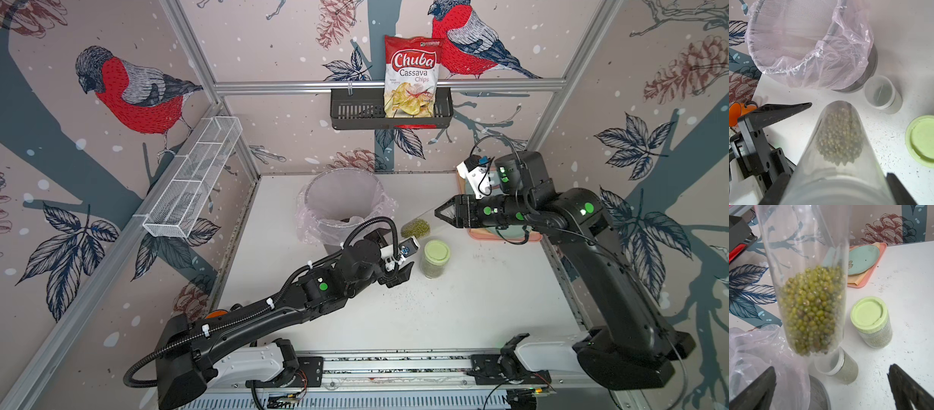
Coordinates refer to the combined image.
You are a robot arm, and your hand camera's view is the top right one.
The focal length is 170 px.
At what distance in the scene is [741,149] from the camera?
0.701 ft

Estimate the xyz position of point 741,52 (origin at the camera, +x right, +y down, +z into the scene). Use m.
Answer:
(-0.392, -0.204, 0.733)

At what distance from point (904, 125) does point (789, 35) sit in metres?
0.364

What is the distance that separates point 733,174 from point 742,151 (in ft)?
0.121

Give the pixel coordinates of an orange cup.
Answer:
(735,113)

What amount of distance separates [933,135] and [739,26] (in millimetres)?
768

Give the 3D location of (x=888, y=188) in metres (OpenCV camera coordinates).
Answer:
(0.028, 0.039, 0.087)

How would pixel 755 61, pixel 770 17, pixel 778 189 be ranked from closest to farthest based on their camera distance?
pixel 778 189
pixel 755 61
pixel 770 17

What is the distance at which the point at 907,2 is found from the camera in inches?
18.59

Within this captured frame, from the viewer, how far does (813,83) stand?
0.316m

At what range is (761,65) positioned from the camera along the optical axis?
326 mm

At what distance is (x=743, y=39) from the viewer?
0.721 m

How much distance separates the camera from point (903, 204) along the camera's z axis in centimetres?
7.4

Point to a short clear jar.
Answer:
[882,95]

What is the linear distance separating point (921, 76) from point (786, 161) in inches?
14.47

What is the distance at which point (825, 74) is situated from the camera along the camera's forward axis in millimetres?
314

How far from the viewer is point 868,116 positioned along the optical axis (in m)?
0.484

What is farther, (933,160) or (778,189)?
(933,160)

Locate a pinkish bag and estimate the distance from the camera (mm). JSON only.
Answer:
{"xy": [807, 21], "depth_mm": 454}

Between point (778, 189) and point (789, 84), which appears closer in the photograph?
point (778, 189)
